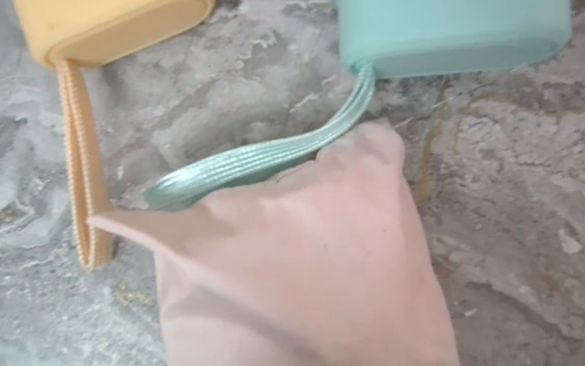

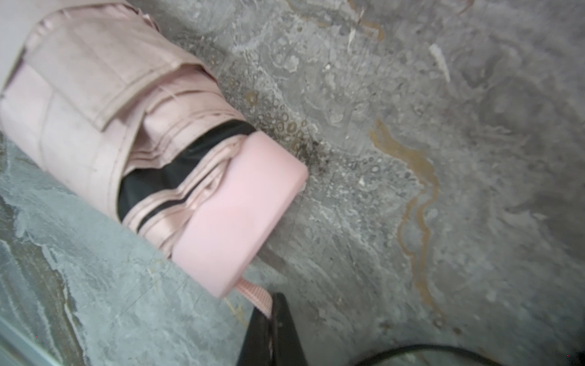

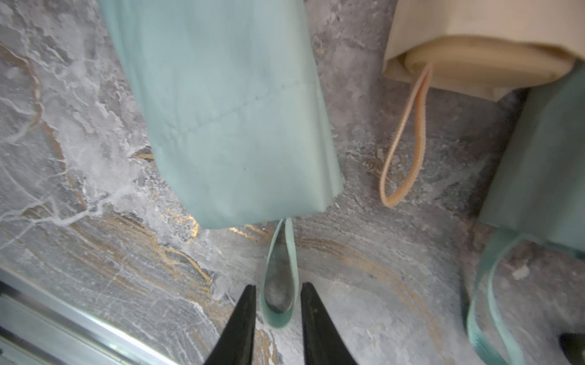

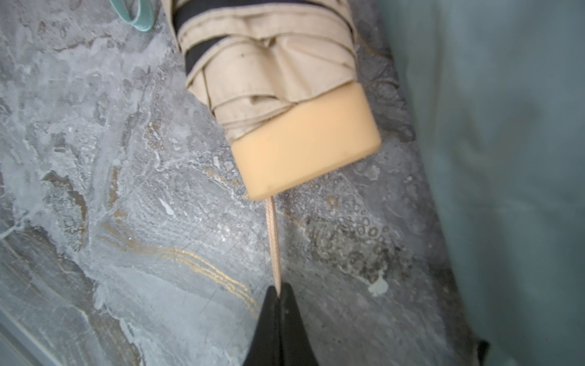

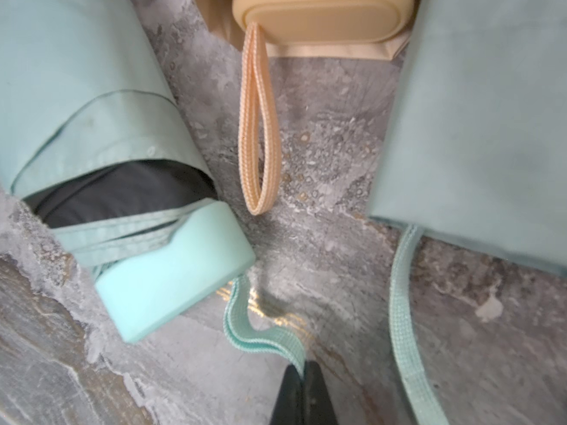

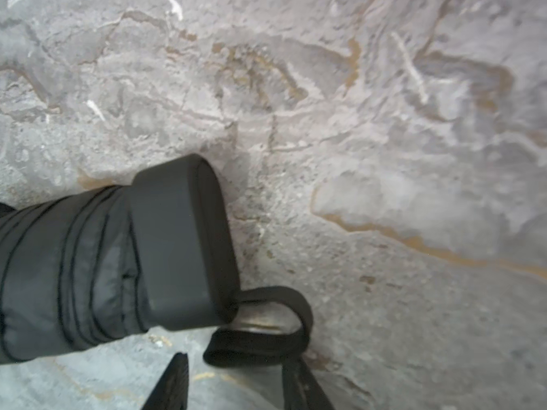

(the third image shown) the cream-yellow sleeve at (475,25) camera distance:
56 millimetres
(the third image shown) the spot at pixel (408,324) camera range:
113 millimetres
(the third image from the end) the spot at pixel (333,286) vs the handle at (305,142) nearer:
the handle at (305,142)
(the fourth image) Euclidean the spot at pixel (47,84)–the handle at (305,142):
185 millimetres
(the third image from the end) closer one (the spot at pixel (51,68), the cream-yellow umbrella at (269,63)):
the cream-yellow umbrella at (269,63)
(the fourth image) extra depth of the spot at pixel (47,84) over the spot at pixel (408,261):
48 millimetres
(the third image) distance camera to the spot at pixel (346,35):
96 millimetres
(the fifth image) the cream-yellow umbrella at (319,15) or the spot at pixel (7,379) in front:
the cream-yellow umbrella at (319,15)
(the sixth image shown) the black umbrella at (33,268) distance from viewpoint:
87 millimetres
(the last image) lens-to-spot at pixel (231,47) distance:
104 millimetres
